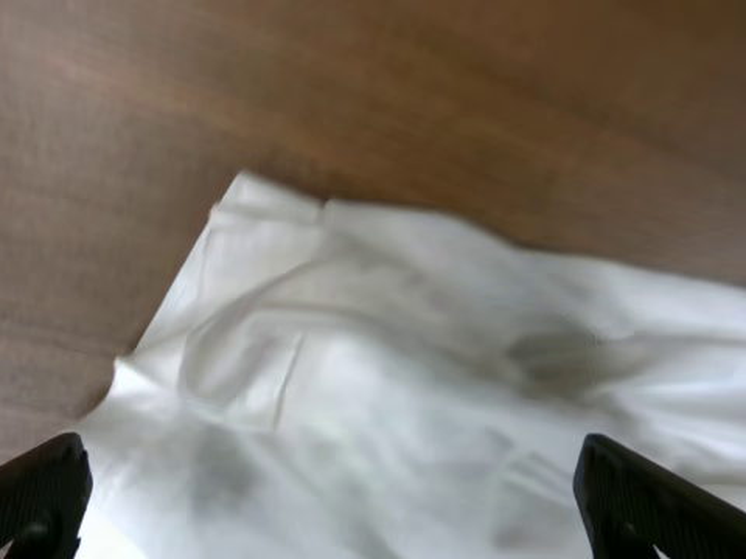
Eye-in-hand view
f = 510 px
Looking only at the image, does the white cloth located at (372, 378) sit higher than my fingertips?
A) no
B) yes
B

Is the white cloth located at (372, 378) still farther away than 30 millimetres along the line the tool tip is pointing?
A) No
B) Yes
B

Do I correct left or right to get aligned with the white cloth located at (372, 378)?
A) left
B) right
B

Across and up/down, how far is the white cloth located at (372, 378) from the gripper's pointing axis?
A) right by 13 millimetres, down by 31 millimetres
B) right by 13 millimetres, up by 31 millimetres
A

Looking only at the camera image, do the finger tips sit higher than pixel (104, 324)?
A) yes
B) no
B

